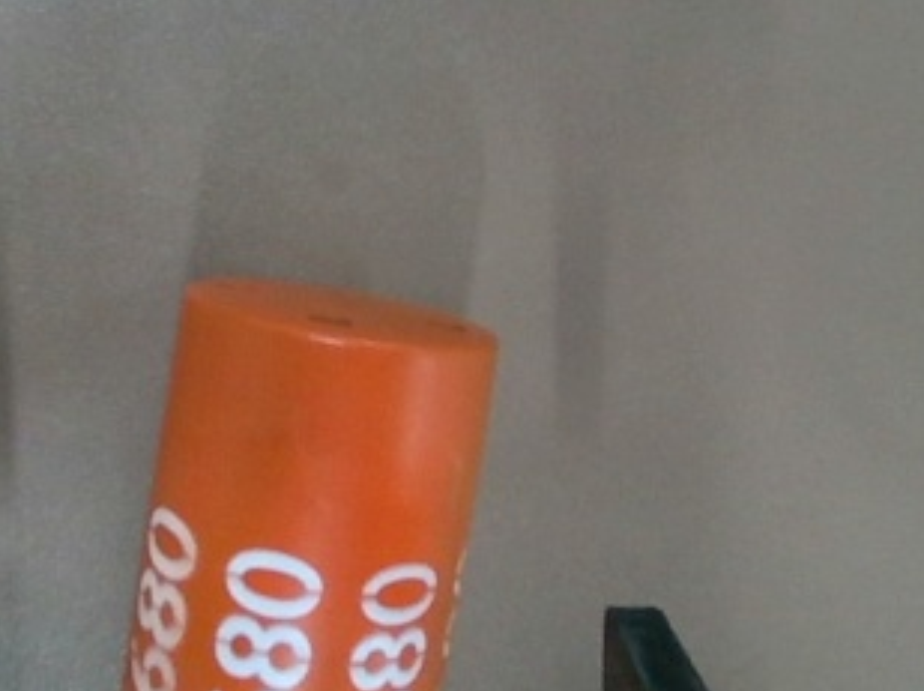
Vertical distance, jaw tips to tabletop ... 2 cm
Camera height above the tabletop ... 18 cm
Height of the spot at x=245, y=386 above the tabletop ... 4 cm
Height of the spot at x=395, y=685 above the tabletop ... 4 cm
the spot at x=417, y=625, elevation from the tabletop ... 4 cm
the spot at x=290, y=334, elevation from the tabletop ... 4 cm
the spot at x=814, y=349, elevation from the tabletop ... 0 cm
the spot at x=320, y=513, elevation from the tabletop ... 4 cm
